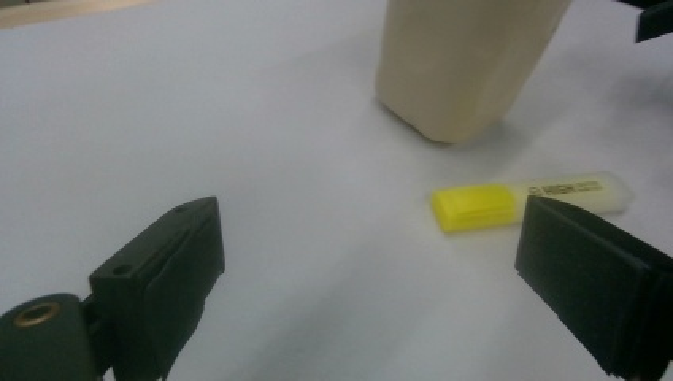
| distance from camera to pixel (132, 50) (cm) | 27 |
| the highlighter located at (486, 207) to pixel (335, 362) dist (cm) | 11 |
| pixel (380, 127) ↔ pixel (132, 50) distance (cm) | 21 |
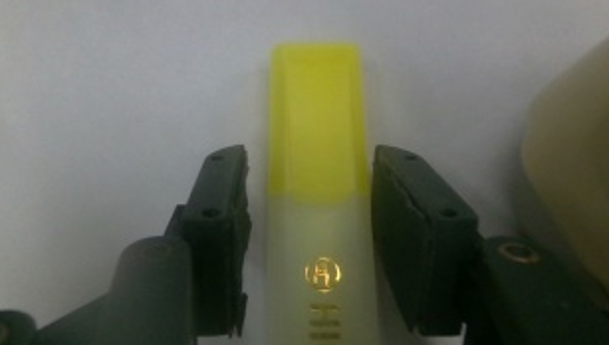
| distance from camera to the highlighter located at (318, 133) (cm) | 10 |
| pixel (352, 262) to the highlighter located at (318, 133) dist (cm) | 3 |
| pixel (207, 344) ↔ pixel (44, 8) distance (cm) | 11 |
